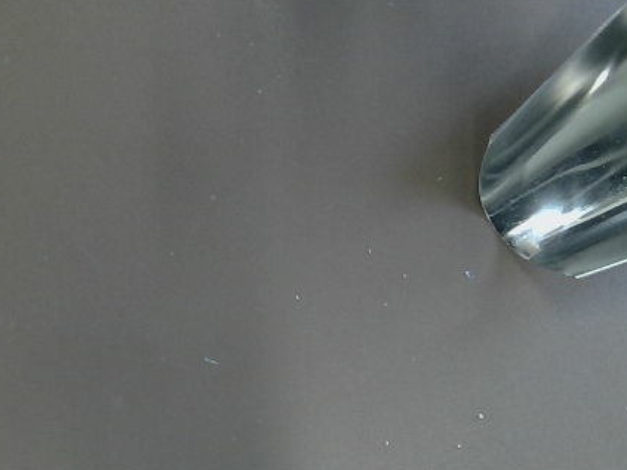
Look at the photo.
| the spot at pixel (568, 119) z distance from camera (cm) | 28 |
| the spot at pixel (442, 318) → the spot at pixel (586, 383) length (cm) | 7 |
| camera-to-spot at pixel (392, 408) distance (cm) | 30 |
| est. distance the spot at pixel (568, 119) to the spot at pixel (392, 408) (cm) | 14 |
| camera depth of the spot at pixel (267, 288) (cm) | 30 |
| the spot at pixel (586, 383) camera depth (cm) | 30 |
